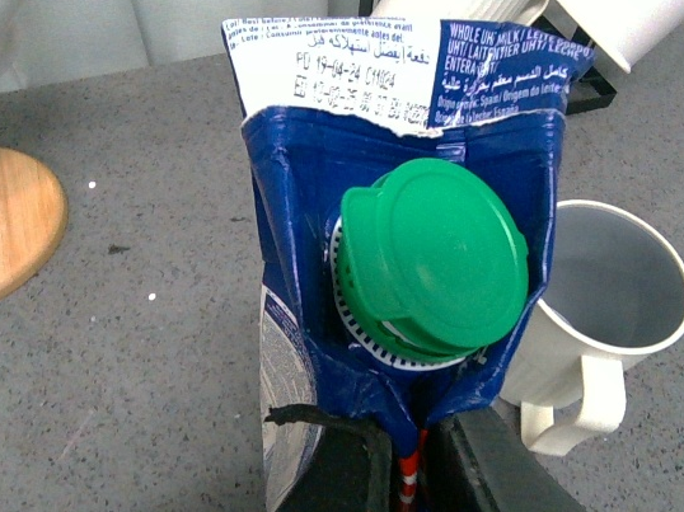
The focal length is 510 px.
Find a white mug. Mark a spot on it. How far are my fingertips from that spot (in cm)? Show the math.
Where the fingertips would meet: at (403, 360), depth ~ 10.2 cm
White mug: at (617, 304), depth ~ 27.2 cm
Forward = object depth - fingertip depth = 27.2 - 10.2 = 17.0 cm
Right of the fingertips ~ 13.3 cm
Down from the fingertips ~ 0.1 cm
Straight-line distance = sqrt(forward**2 + right**2 + down**2) = sqrt(17.0**2 + 13.3**2 + 0.1**2) = 21.6 cm
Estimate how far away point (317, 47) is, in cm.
8.4
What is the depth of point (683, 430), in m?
0.29
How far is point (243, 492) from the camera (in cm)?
24.9
